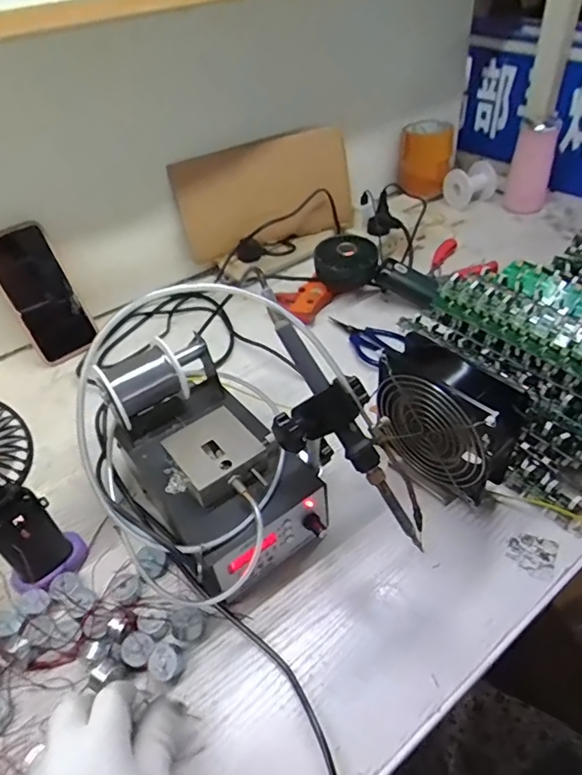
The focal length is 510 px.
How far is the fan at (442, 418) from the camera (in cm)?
44.7
